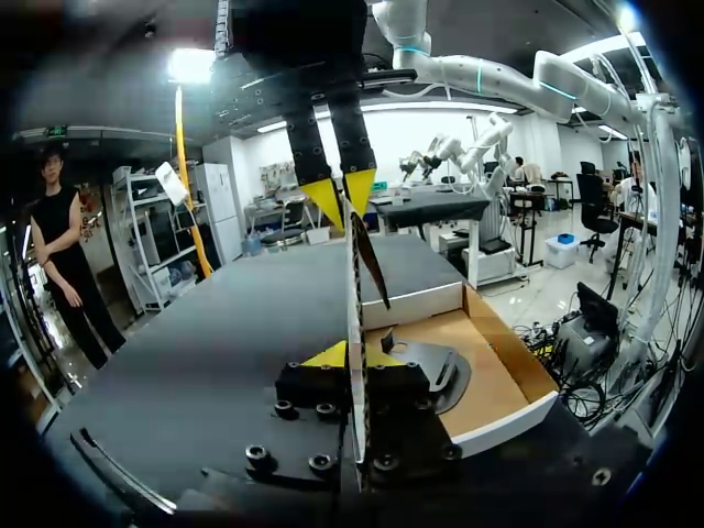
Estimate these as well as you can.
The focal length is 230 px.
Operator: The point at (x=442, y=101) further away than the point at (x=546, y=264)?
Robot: yes
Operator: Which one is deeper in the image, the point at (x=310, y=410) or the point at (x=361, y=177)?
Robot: point at (x=361, y=177)
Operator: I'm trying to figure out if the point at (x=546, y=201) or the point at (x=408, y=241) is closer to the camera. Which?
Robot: point at (x=408, y=241)
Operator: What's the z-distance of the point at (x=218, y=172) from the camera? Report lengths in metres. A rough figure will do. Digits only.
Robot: 3.7
